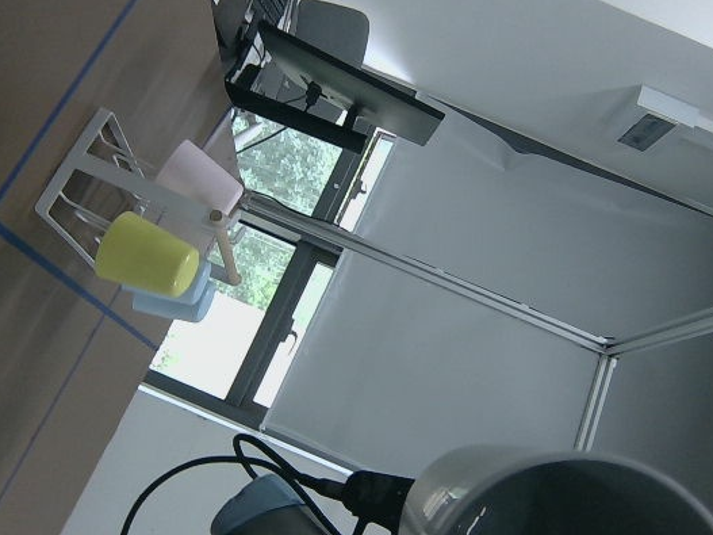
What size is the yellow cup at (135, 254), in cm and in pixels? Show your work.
True size: about 9.6 cm
Edge pixels: (103, 238), (191, 282)
Apparent size = sqrt((191 - 103)^2 + (282 - 238)^2) = 98 px
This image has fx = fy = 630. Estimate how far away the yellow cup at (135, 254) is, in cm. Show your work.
Depth = focal length * true size / apparent size = 630 * 9.6 / 98 = 61.7 cm
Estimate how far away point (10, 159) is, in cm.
55.6
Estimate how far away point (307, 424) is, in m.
2.51
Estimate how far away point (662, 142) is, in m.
2.62
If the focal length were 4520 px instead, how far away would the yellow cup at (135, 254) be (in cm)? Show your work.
Depth = focal length * true size / apparent size = 4520 * 9.6 / 98 = 442.8 cm
